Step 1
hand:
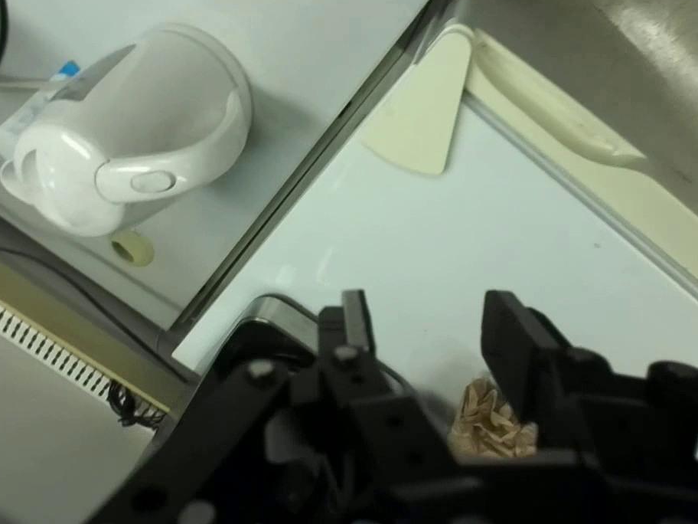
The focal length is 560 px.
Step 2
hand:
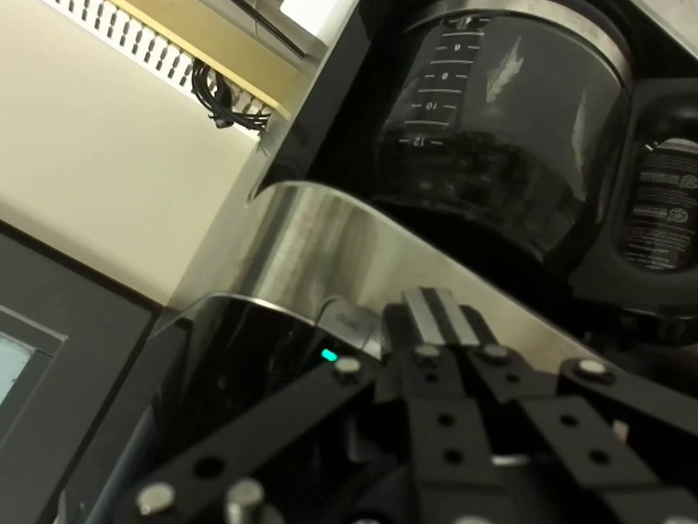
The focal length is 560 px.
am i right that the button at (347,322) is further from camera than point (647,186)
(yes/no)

no

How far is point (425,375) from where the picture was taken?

12.1 cm

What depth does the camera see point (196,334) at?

18.2 cm

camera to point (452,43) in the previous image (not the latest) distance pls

39.4 cm

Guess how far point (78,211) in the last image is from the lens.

50.3 cm

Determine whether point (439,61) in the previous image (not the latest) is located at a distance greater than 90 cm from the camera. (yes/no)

no

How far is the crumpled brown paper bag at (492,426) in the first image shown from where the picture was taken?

55.3 cm

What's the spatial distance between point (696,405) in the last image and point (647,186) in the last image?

19.4 cm

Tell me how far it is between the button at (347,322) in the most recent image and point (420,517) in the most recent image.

9.6 cm

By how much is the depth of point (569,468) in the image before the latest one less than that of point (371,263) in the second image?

8.6 cm

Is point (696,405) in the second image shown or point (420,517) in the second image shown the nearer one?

point (420,517) in the second image shown

